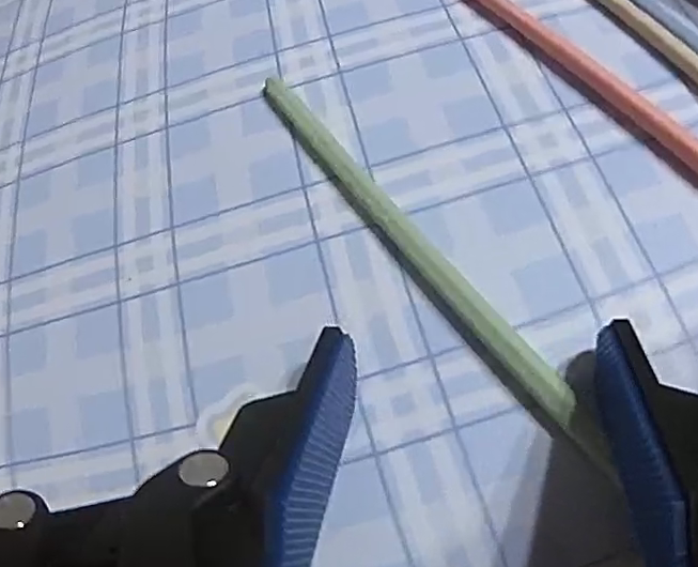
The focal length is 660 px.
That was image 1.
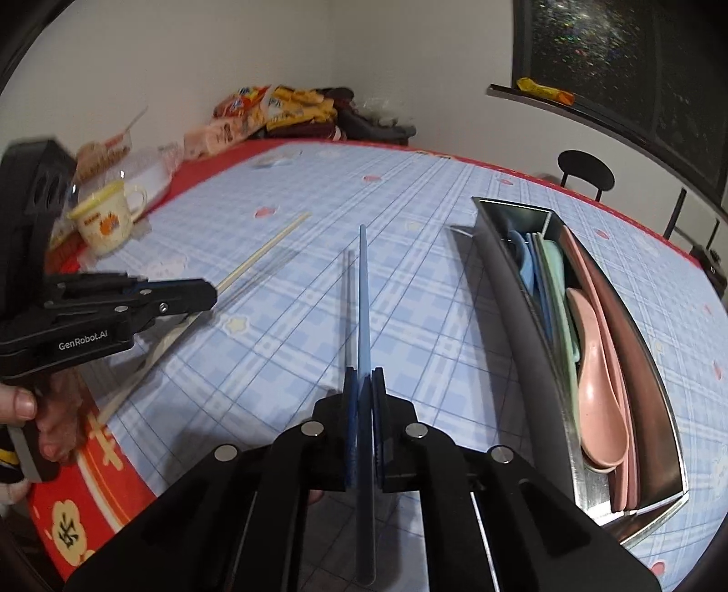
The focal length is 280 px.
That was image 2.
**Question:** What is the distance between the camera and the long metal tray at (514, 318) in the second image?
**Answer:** Approximately 6 inches.

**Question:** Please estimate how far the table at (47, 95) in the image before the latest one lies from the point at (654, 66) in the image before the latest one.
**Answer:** My estimate is 7 inches.

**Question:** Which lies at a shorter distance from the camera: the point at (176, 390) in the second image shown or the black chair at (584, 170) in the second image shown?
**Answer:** That's the point at (176, 390) in the second image shown.

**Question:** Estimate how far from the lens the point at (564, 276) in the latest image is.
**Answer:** Looks like 7 inches.

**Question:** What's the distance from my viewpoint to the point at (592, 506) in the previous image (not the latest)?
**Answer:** About 4 inches from the camera.

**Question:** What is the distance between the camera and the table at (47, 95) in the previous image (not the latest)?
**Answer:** Estimated at 8 inches.

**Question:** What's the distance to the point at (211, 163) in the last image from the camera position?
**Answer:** The depth is 21 inches.

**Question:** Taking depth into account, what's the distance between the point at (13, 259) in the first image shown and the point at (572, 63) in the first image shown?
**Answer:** That's roughly 6 inches.

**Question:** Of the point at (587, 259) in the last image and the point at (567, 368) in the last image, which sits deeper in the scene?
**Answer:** The farther one is the point at (587, 259) in the last image.

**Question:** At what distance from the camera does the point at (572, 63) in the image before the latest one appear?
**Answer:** It's 6 inches away.

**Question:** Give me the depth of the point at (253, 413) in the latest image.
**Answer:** It's roughly 5 inches from the lens.

